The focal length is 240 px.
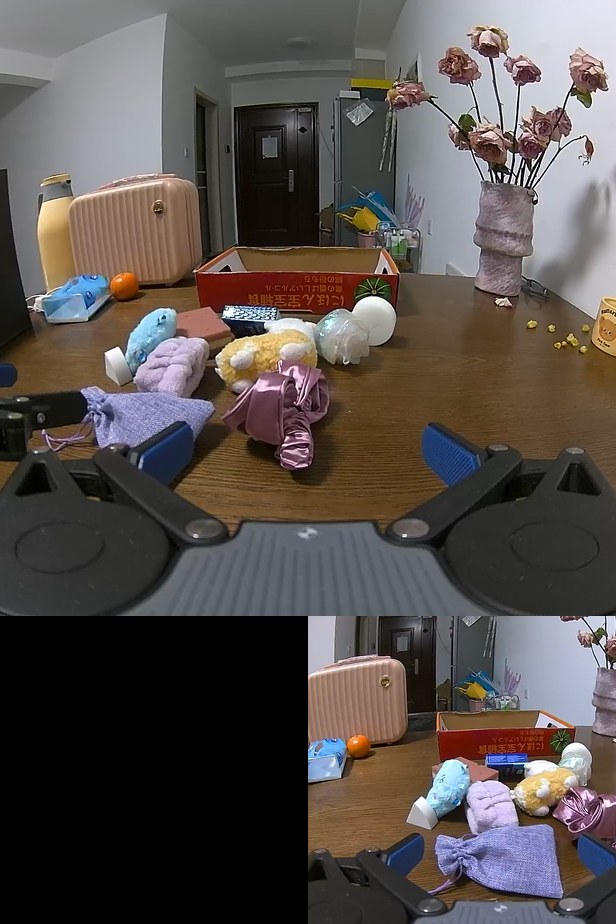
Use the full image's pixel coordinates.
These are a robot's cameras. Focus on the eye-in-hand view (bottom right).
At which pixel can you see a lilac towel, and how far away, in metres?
(490, 806), 0.294 metres

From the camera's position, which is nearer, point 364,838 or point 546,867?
point 546,867

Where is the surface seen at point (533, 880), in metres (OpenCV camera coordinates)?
(0.066, 0.106, 0.207)

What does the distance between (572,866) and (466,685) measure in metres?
2.945

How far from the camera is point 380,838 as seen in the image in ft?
1.013

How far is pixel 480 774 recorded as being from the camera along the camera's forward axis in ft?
1.318

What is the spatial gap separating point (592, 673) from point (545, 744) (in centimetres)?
85.9

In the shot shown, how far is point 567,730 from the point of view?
531 millimetres

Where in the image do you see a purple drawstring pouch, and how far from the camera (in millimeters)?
[503, 858], 223 millimeters

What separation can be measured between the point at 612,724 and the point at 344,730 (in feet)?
2.797

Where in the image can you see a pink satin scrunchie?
[594,816]

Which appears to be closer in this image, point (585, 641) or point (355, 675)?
point (355, 675)

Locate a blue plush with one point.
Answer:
(449, 788)

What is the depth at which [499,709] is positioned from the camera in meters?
2.197

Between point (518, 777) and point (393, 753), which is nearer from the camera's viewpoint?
point (518, 777)

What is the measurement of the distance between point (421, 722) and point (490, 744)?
3.790 meters

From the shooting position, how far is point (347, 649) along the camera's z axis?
2726mm

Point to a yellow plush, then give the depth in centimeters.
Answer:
[544,791], 31.5 centimeters

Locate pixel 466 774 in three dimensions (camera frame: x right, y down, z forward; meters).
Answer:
(0.006, 0.006, 0.334)

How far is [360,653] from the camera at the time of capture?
359.7 cm

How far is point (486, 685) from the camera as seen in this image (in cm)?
264.7

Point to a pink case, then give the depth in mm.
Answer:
[356, 702], 593 mm

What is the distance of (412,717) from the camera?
186.46 inches
